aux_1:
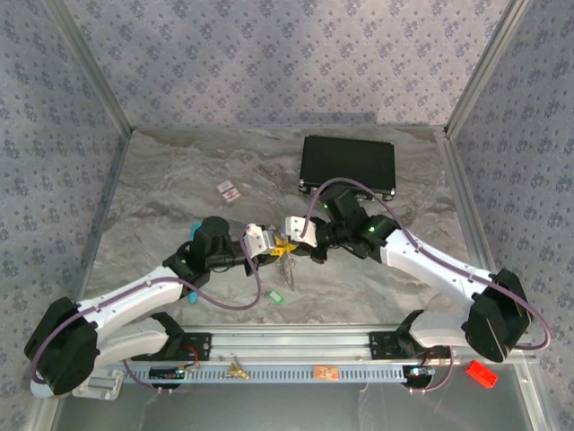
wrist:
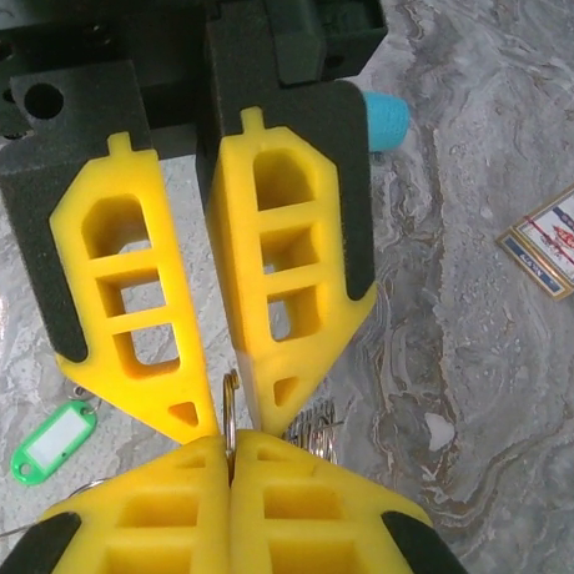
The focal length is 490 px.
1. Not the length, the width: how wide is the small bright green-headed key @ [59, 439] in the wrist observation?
around 2.2 cm
